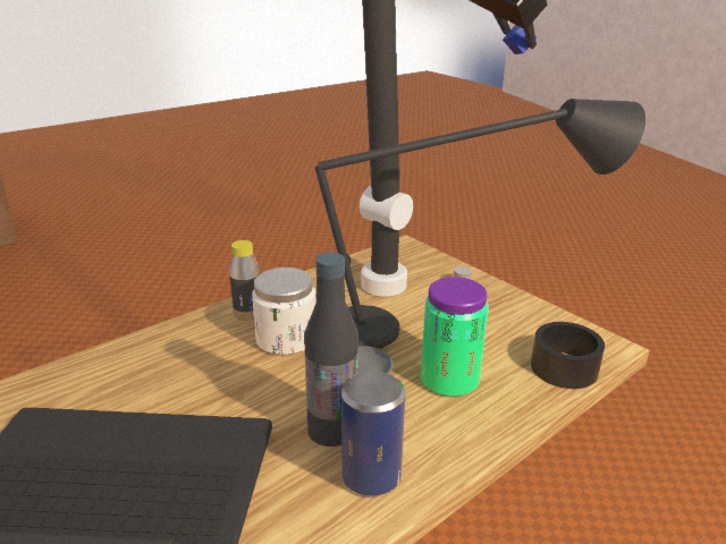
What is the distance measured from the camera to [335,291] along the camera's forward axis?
68.9cm

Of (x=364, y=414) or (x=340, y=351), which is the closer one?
(x=364, y=414)

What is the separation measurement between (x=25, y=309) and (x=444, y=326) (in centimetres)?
224.7

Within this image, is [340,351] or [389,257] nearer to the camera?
[340,351]

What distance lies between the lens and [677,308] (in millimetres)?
2617

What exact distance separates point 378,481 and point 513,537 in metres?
1.10

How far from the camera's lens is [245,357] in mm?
925

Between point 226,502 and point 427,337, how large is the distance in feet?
1.01

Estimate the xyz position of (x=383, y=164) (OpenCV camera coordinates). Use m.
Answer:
(0.032, -0.160, 0.978)

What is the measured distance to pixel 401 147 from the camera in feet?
2.80

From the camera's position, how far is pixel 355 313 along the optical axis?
3.151ft

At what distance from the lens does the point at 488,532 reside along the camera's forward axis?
1637 mm

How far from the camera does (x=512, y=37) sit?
1153 millimetres

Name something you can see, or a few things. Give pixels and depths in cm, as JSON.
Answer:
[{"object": "cube", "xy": [516, 40], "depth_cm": 115.6}, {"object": "bottle", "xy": [329, 351], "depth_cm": 70.5}, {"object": "laptop", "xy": [107, 481], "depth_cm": 70.6}]

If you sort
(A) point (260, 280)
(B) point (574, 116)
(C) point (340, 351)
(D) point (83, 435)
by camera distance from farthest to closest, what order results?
(A) point (260, 280), (B) point (574, 116), (D) point (83, 435), (C) point (340, 351)

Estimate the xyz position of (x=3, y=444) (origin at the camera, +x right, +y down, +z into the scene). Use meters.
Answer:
(-0.400, 0.193, 0.755)

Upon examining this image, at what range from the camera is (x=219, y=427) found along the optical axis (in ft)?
2.56

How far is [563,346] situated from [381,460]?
1.262 ft
